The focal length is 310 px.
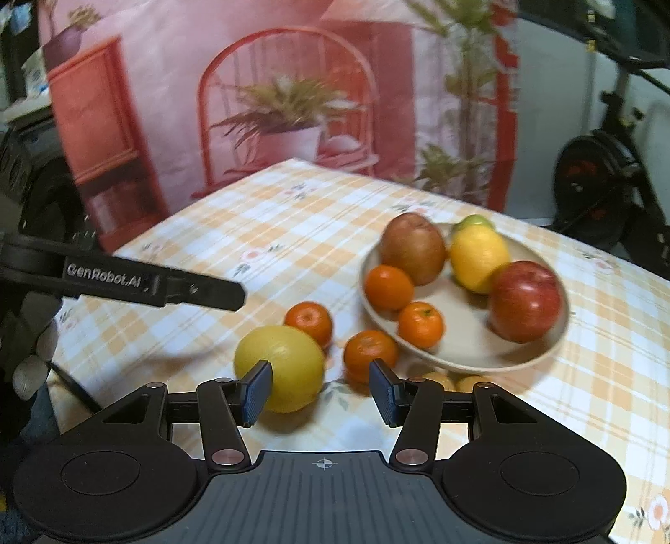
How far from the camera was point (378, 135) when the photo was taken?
2.289 feet

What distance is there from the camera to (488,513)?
37mm

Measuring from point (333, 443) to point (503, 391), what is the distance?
132mm

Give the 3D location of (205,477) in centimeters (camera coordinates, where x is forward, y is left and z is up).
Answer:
(5.2, 2.3, -3.7)

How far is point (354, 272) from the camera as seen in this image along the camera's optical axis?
31.6 cm

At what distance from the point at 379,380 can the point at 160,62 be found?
708 millimetres

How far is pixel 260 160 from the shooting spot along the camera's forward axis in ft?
2.188

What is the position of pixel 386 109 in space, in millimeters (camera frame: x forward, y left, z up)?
(656, -161, 445)

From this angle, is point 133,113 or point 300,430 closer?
point 300,430

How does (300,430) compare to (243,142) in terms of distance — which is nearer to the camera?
(300,430)

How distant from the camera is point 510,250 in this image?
11.21 inches

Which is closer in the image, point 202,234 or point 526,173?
point 202,234

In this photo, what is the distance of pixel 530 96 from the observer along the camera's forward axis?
904mm

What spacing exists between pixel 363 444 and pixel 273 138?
0.651m

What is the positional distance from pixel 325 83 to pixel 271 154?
0.690ft

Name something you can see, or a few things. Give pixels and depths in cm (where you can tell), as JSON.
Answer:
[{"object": "lemon", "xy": [280, 368], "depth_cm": 15.0}, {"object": "checked tablecloth", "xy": [293, 234], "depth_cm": 38.8}, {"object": "beige bowl", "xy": [481, 362]}]

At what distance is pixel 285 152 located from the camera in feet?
2.183

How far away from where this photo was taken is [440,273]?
26.7 cm
